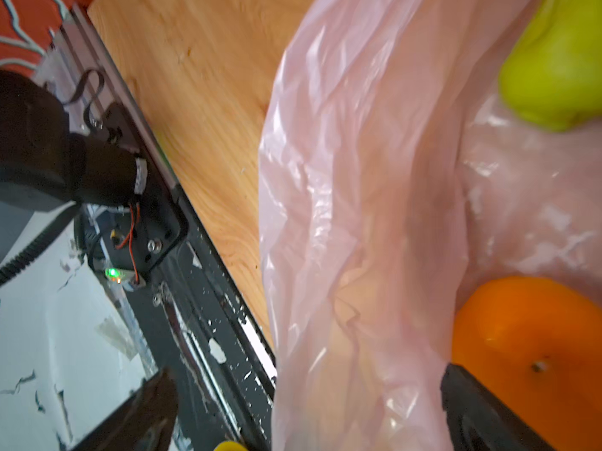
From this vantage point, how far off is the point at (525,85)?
14.3 centimeters.
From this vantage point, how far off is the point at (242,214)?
27.0 centimeters.
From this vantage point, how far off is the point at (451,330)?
15.7 centimeters.
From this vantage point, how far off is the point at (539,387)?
12.4 centimeters.
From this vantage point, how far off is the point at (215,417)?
26.0 centimeters.
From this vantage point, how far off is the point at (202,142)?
30.3 centimeters.
